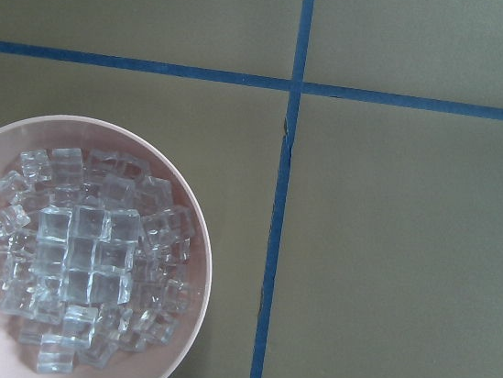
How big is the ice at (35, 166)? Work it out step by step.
Actual size ≈ 2.3 cm
Edges: (33, 151), (38, 180)
Apparent size = √((38 − 33)² + (180 − 151)²) = 29 px
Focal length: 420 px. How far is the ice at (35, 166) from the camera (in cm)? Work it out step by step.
Depth = focal length × actual size ÷ apparent size = 420 × 2.3 ÷ 29 = 33.3 cm
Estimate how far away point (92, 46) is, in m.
0.383
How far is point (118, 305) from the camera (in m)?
0.326
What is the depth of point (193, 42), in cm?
38.2
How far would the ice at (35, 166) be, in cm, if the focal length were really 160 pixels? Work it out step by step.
Depth = focal length × actual size ÷ apparent size = 160 × 2.3 ÷ 29 = 12.7 cm
